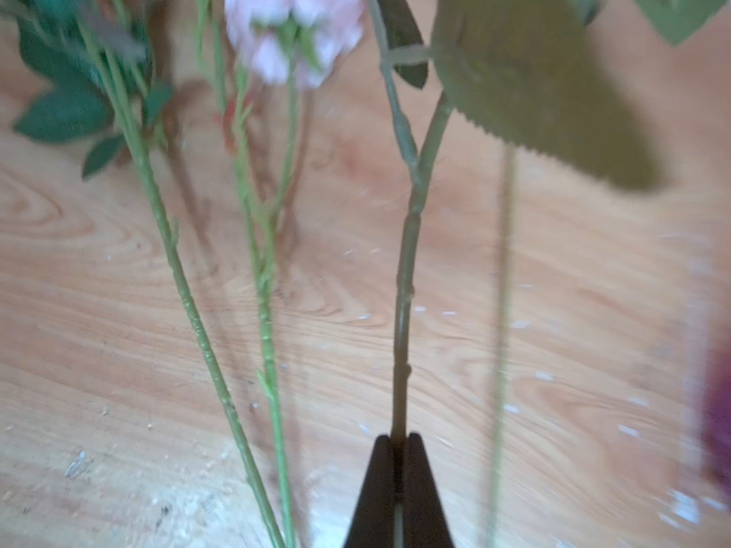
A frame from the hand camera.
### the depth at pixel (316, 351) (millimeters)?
196 millimetres

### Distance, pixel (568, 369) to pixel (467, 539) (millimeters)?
111 millimetres

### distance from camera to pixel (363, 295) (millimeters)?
202 millimetres

